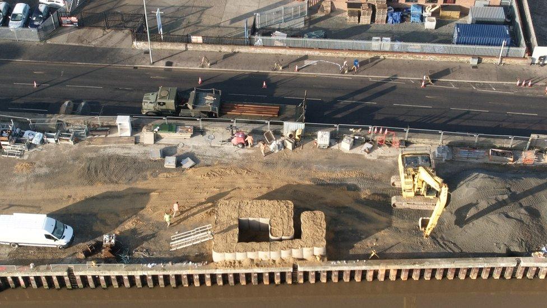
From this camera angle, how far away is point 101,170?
46.8 metres

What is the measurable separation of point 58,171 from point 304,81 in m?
23.3

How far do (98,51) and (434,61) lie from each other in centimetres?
3301

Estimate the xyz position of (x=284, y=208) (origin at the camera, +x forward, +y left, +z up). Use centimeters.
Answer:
(4194, -80, -380)

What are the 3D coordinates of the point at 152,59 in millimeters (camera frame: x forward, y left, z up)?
(58312, 11750, 9160)

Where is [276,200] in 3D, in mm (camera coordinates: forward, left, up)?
(42844, -180, -3325)

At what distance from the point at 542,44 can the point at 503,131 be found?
579 inches

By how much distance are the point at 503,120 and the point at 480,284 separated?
54.2 feet

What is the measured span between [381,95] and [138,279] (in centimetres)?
2713

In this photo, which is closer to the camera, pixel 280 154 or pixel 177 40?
pixel 280 154

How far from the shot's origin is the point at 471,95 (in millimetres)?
54250

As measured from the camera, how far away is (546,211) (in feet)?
141

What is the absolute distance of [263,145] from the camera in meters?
48.2

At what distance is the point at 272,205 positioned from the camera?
42.1 m

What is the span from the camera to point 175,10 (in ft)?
211

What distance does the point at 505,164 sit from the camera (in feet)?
154

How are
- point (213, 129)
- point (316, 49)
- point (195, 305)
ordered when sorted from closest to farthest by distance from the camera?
point (195, 305)
point (213, 129)
point (316, 49)

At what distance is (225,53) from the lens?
59094mm

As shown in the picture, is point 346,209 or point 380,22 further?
point 380,22

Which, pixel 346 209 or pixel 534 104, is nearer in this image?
pixel 346 209

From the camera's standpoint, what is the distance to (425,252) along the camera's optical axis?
4156cm

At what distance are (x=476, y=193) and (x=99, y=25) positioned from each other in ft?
135

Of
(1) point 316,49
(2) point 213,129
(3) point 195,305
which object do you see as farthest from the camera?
(1) point 316,49
